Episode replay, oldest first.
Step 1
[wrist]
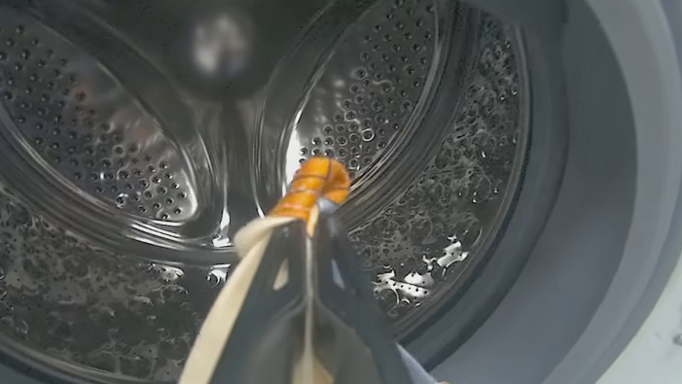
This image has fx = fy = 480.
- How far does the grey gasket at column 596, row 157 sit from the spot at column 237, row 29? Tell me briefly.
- Around 34.7 centimetres.
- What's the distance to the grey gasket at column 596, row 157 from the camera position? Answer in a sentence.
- The camera is 17.1 centimetres from the grey gasket at column 596, row 157.
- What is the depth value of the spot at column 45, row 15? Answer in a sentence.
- Its depth is about 39.8 centimetres.
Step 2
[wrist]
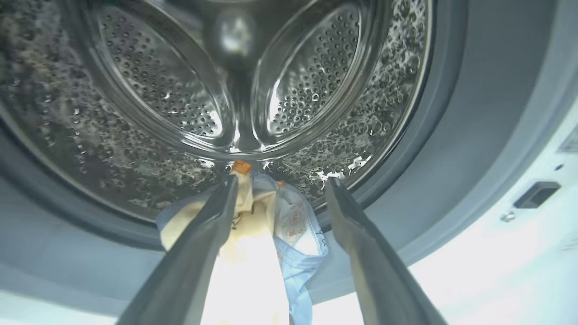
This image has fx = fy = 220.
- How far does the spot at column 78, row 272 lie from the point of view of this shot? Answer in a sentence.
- It's roughly 16.9 centimetres from the lens.
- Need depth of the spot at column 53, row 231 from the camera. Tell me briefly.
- Roughly 16.8 centimetres from the viewpoint.
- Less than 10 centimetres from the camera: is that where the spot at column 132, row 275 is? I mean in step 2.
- No.
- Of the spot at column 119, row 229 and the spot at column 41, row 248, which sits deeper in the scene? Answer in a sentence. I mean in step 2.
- The spot at column 119, row 229 sits farther back.
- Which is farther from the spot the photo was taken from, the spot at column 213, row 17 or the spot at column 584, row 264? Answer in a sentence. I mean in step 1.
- The spot at column 213, row 17 is further away.
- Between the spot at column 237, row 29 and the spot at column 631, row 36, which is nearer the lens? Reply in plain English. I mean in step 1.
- The spot at column 631, row 36, by the look of it.
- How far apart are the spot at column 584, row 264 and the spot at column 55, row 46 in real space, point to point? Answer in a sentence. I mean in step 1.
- It's about 44.4 centimetres.
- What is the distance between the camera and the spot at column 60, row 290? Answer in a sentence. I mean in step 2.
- Its depth is about 15.6 centimetres.
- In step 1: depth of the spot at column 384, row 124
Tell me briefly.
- About 48.1 centimetres from the camera.
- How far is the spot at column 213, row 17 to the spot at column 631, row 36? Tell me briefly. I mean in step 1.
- Approximately 37.2 centimetres.
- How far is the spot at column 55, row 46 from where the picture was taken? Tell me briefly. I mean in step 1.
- Roughly 41.2 centimetres from the viewpoint.
